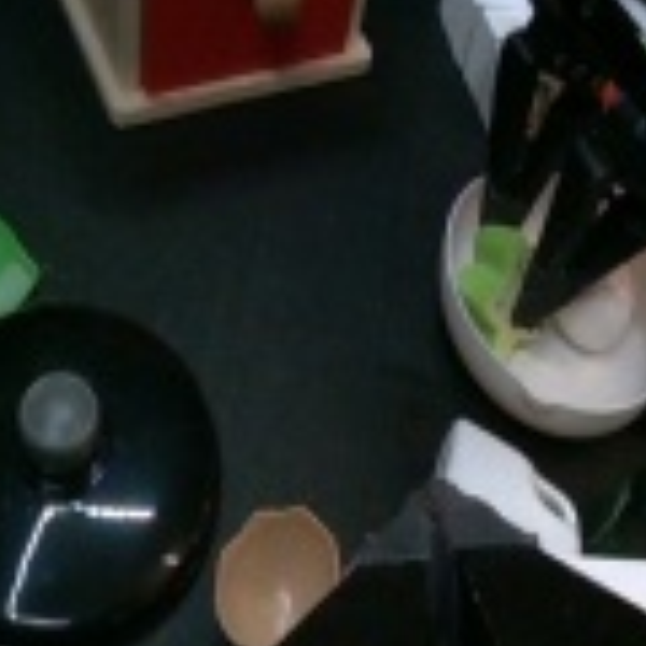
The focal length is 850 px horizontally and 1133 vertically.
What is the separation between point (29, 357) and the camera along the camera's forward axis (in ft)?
1.007

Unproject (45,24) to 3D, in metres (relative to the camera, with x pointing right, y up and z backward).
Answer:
(-0.132, 0.107, -0.428)

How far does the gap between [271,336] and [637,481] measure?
16.2 centimetres

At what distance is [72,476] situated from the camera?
27.8cm

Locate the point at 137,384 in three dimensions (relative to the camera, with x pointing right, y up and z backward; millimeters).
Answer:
(-66, -17, -311)

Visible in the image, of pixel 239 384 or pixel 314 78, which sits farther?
pixel 314 78

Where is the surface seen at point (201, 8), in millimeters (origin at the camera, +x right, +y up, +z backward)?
(-53, 105, -392)

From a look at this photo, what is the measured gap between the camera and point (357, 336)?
0.368m

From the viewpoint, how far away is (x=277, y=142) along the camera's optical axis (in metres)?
0.420

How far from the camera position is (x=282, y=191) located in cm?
40.4

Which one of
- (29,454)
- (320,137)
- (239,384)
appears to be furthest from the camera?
(320,137)

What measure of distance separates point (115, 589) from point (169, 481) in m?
0.034

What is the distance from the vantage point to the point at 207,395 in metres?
0.337

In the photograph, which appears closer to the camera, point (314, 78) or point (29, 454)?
point (29, 454)

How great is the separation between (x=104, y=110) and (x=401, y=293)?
0.151 metres

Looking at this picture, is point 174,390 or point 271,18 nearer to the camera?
point 174,390

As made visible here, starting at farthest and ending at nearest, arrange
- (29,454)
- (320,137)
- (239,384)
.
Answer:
(320,137)
(239,384)
(29,454)

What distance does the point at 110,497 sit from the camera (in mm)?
284

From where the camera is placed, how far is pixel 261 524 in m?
0.288

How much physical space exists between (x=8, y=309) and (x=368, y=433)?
0.140 m

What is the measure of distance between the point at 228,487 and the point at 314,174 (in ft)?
0.464

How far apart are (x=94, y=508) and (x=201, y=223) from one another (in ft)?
0.427

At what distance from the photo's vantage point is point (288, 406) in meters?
0.342
